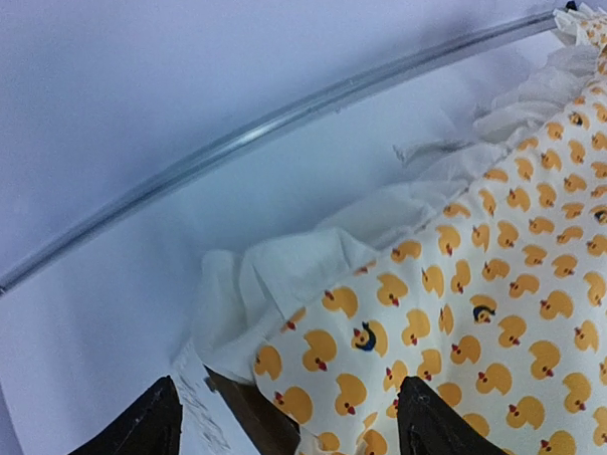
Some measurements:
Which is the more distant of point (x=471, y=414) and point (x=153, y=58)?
point (x=153, y=58)
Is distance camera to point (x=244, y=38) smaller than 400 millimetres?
yep
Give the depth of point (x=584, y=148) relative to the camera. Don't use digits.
one hundred seventy-one millimetres
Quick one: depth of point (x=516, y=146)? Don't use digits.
one hundred ninety-nine millimetres
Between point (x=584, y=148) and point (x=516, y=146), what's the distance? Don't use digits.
fifty-one millimetres
